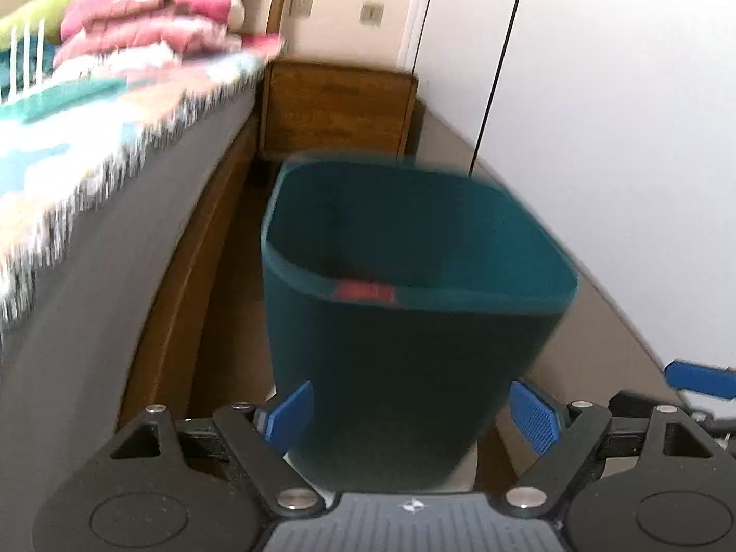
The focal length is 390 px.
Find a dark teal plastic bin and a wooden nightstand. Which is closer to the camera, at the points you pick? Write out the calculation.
Dark teal plastic bin: at (411, 367), depth ≈ 23.3 cm
Wooden nightstand: at (316, 106), depth ≈ 109.4 cm
Compare the depths: 23.3 < 109.4
Answer: dark teal plastic bin
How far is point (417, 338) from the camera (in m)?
0.216
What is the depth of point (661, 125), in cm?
34.9
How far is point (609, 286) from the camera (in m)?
0.448
